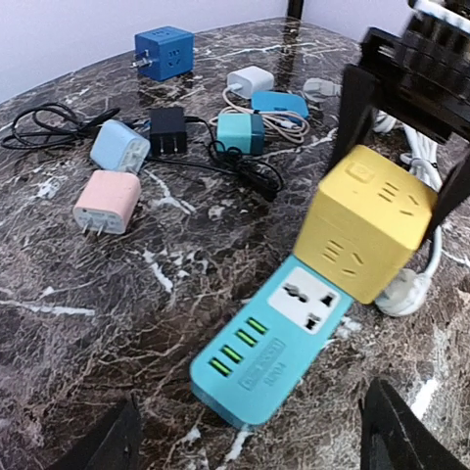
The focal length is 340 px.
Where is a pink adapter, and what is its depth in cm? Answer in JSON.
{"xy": [104, 208], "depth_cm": 23.1}
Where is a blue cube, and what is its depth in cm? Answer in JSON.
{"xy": [165, 48], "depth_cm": 38.3}
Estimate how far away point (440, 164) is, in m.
0.34
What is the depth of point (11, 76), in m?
0.40
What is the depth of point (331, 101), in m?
0.41
